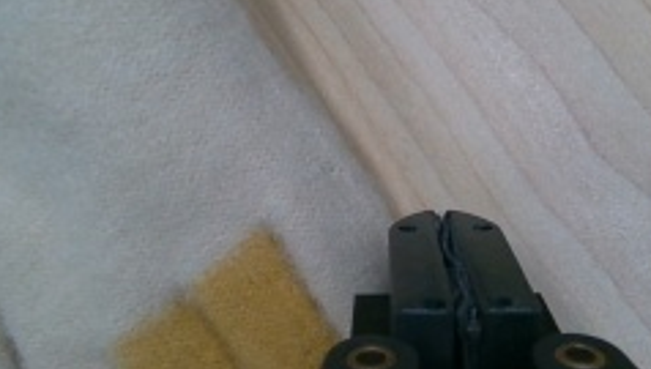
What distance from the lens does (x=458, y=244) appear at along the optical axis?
3.38 inches

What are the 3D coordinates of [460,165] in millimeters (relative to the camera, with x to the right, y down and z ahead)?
(28, -4, 119)

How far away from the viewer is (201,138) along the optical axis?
10.4 cm

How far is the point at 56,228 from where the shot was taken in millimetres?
115

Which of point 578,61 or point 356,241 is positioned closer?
point 356,241

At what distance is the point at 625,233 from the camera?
0.111 meters

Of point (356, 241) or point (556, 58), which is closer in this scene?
point (356, 241)

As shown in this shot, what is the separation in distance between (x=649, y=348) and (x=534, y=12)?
73 millimetres

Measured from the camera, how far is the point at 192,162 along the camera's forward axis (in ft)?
0.343

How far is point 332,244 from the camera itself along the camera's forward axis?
0.330ft

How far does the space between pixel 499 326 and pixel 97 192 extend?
0.075 metres

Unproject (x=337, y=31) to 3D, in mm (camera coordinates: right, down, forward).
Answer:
(3, -33, 131)

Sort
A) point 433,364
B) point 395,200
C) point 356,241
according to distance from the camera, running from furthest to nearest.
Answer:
point 395,200 → point 356,241 → point 433,364

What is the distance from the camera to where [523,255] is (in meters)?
0.113

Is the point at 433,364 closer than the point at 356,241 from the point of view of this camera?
Yes

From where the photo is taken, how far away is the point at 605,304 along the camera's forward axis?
0.354 feet

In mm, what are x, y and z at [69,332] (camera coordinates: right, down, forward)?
(-46, 27, 112)

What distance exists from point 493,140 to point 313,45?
0.144ft

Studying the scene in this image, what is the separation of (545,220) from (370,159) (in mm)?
37

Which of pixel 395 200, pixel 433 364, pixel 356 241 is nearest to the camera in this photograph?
pixel 433 364

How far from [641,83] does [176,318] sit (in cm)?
10.3

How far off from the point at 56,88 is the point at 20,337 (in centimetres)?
4.7

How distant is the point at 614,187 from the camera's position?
11.4cm
